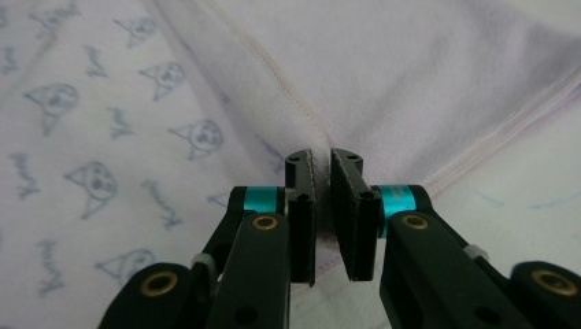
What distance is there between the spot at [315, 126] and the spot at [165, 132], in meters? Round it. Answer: 0.08 m
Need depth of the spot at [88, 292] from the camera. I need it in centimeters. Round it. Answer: 13 cm
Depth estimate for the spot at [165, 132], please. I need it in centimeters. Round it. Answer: 16 cm
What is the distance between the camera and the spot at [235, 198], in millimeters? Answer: 87 mm
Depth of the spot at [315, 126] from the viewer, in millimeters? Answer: 153 mm
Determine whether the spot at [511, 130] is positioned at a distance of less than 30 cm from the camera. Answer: Yes
